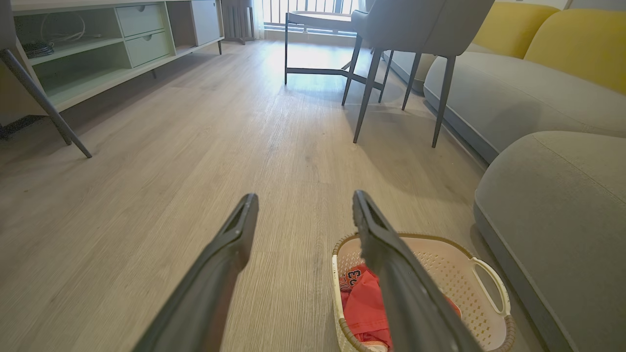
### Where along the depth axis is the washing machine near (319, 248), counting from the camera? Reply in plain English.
I can't spot any washing machine.

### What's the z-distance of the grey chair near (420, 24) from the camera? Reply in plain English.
0.9 m or so.

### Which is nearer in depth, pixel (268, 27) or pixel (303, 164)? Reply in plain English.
Pixel (303, 164) is nearer the lens.

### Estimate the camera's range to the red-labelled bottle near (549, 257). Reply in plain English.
I can't spot any red-labelled bottle.

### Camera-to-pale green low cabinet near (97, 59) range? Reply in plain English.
The pale green low cabinet near (97, 59) sits about 1.3 m away.

